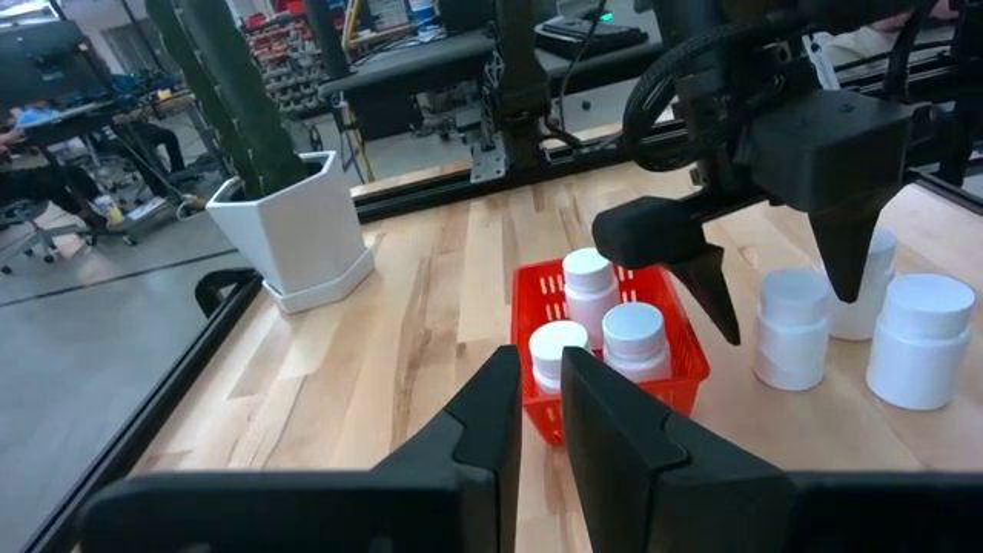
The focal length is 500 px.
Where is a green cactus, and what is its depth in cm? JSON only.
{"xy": [203, 40], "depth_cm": 44.9}
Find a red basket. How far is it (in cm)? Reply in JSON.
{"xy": [538, 298], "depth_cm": 41.2}
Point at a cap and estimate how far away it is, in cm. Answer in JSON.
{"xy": [930, 300], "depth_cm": 25.7}
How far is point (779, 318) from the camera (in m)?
0.294
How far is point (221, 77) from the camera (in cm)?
46.5
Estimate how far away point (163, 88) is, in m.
3.517
